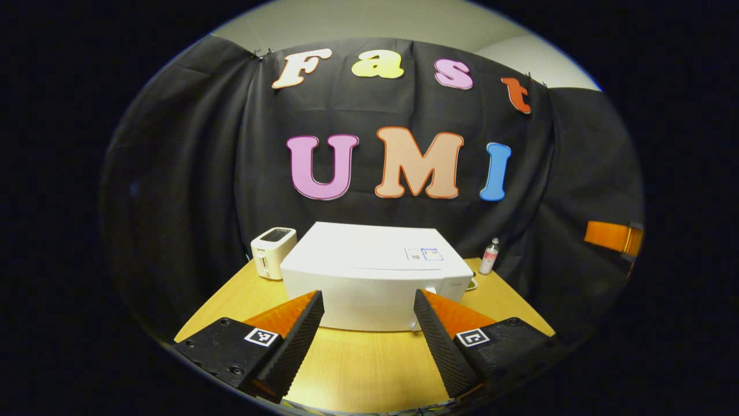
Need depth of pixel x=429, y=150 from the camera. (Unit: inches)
26.4
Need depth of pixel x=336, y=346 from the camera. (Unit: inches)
13.1
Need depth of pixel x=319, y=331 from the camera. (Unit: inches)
15.0
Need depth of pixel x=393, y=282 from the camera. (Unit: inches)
12.5
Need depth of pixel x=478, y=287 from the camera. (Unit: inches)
22.0
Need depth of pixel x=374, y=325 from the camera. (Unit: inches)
14.2
